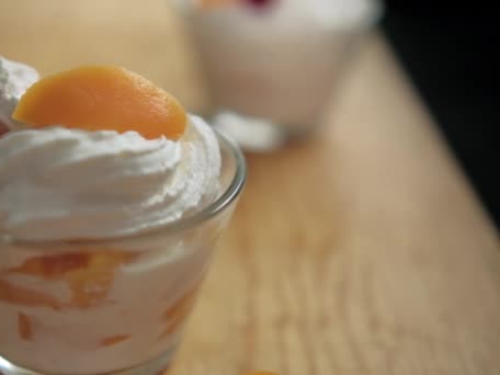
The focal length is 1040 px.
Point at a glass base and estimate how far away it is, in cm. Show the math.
Position in the image: (258, 131)
Edge pixels: (211, 124), (303, 137)
Span in the image = sqrt((303 - 211)**2 + (137 - 124)**2) = 93 px
True span ~ 4.5 cm
Distance = focal length * true span / span in the image = 1040 * 4.5 / 93 = 50.3 cm
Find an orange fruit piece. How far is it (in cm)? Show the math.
Position in the image: (102, 103)
Edge pixels: (23, 94), (183, 110)
Span in the image = sqrt((183 - 23)**2 + (110 - 94)**2) = 161 px
True span ~ 4.7 cm
Distance = focal length * true span / span in the image = 1040 * 4.7 / 161 = 30.4 cm
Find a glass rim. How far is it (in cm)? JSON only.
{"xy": [137, 236], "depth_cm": 28.4}
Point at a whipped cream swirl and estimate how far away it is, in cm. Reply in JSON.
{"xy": [74, 172], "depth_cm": 28.7}
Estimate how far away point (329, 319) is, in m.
0.366
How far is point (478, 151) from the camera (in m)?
0.651
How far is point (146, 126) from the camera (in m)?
0.303
